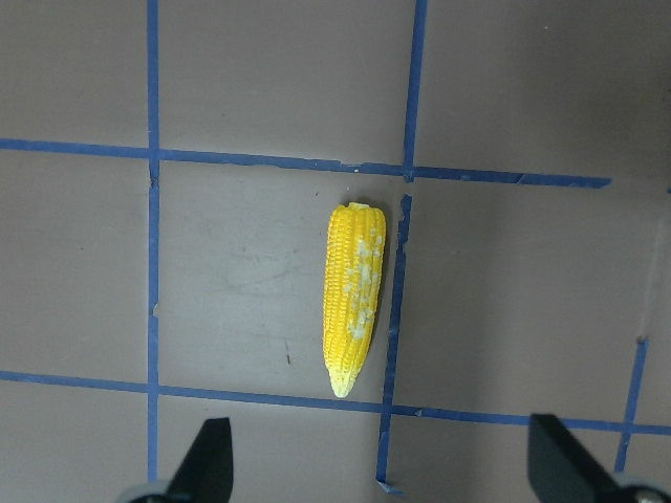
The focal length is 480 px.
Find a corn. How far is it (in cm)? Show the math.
Position in the image: (354, 243)
Opposite edges: (341, 397), (359, 203)
Span in the image = sqrt((359 - 341)**2 + (397 - 203)**2) = 195 px
Real span ~ 18.6 cm
Distance from the camera = focal length * real span / span in the image = 480 * 18.6 / 195 = 45.8 cm
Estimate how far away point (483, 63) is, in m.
0.434
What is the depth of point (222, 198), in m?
0.467
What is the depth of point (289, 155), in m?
0.457
